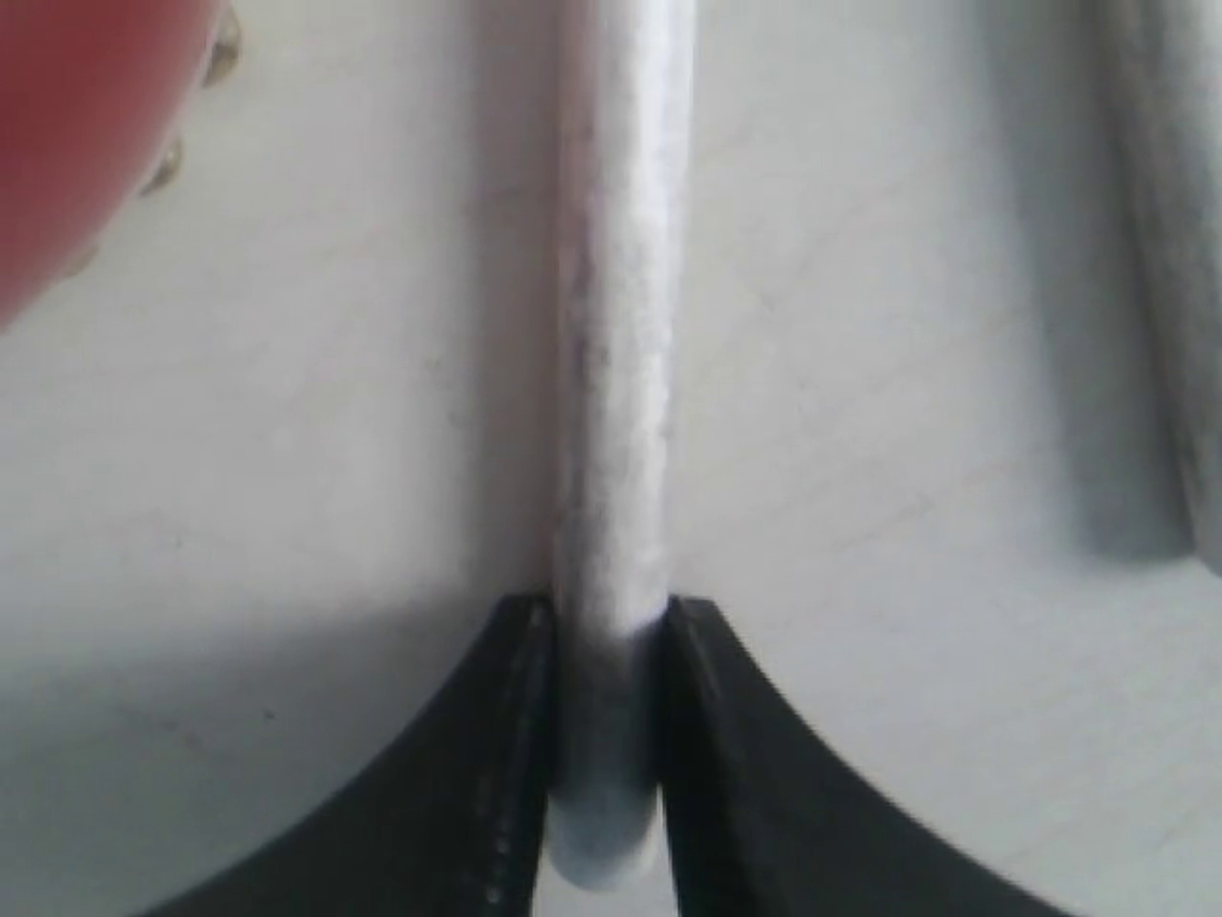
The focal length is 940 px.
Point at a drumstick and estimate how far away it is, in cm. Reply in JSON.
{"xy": [631, 48], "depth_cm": 9.4}
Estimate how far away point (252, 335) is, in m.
0.11
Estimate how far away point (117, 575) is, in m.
0.12
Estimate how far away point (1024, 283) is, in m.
0.11
